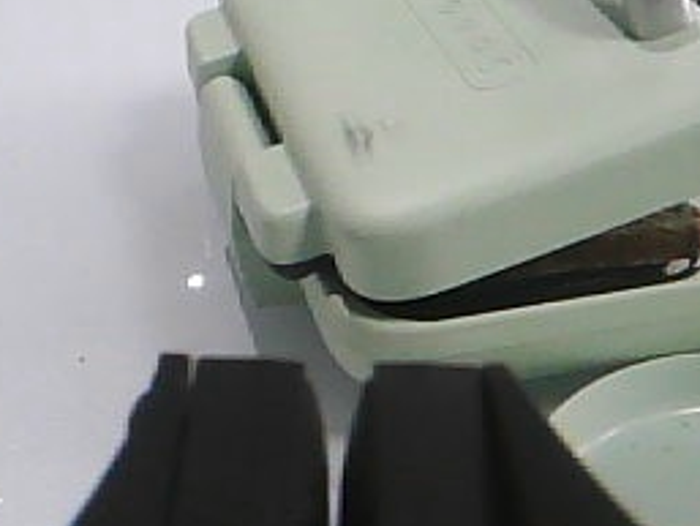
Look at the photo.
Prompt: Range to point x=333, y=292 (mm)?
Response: 475 mm

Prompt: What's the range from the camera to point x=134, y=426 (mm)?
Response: 104 mm

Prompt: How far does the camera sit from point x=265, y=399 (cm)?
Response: 10.9 cm

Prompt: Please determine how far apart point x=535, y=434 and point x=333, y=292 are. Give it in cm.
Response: 37.3 cm

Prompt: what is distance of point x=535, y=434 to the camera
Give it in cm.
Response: 10.3 cm

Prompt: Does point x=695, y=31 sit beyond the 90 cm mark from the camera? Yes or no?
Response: no

